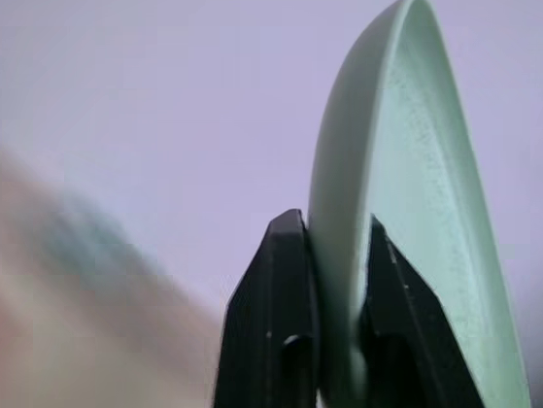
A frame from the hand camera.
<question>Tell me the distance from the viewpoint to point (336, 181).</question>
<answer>Roughly 7.2 centimetres.</answer>
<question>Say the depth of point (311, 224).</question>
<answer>It's about 7.7 centimetres away.</answer>
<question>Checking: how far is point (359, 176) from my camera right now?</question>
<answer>Depth: 6.8 centimetres.</answer>
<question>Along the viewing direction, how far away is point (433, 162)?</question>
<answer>Looks like 20.1 centimetres.</answer>
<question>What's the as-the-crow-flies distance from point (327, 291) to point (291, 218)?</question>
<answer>Approximately 2.0 centimetres.</answer>
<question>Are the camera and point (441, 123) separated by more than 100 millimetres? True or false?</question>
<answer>True</answer>
